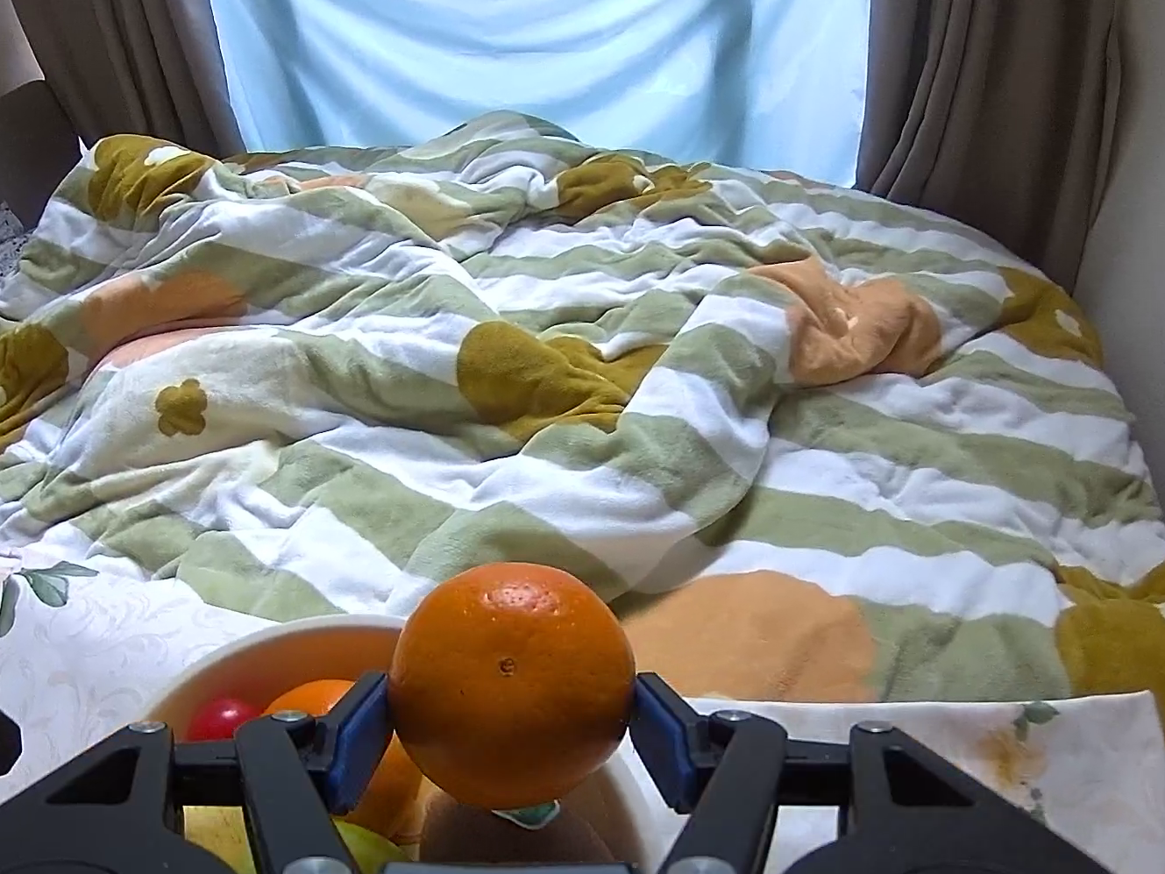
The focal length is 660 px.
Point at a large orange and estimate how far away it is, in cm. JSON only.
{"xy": [509, 693], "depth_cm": 11.6}
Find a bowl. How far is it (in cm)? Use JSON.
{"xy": [280, 657], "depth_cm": 21.3}
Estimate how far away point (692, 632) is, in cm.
39.1
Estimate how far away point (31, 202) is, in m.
1.00
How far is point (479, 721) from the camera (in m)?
0.12
